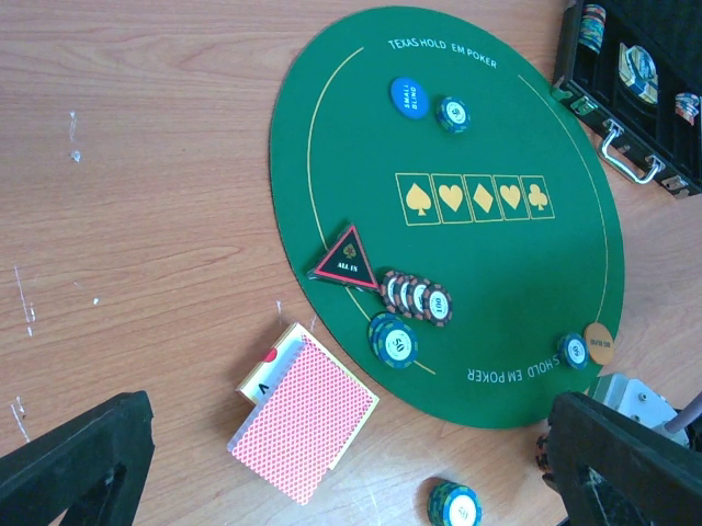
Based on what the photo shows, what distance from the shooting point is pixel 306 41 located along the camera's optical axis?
0.421 meters

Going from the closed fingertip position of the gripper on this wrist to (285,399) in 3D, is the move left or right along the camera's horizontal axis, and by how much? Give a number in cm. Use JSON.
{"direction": "left", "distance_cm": 4.3}

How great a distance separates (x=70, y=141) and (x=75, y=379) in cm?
16.7

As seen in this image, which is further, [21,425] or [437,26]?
[437,26]

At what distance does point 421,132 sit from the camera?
0.459 meters

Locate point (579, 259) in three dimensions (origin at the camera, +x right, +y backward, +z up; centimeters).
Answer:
(28.6, -52.4, 0.7)

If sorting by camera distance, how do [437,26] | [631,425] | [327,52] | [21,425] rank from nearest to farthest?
1. [631,425]
2. [21,425]
3. [327,52]
4. [437,26]

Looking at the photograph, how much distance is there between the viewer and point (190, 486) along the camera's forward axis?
28.4 cm

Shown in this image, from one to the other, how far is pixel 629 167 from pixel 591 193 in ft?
0.390

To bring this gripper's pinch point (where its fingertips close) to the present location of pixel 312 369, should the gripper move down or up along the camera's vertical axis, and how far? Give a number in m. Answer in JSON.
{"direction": "down", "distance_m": 0.041}

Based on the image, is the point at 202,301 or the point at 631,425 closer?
the point at 631,425

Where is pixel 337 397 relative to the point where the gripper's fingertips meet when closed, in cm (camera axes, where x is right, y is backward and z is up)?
(-0.8, -21.7, -6.2)

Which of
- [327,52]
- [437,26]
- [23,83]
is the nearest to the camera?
[23,83]

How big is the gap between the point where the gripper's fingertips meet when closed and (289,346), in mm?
227

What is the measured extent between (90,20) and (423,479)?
46.0 centimetres

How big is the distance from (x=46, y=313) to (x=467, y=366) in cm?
34.4

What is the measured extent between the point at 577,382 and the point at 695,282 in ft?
1.087

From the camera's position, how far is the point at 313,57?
418mm

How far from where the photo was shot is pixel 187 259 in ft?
1.055

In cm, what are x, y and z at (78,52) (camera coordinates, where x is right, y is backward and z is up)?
(-20.4, -32.2, 16.2)

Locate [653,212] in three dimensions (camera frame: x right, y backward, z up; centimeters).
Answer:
(45.5, -63.0, 7.9)

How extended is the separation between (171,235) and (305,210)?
0.112 meters

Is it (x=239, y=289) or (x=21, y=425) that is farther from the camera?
(x=239, y=289)

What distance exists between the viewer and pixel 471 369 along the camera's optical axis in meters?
0.411

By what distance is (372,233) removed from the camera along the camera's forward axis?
1.307 feet

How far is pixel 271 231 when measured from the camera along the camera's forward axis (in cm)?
35.6

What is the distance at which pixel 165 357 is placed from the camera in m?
0.298
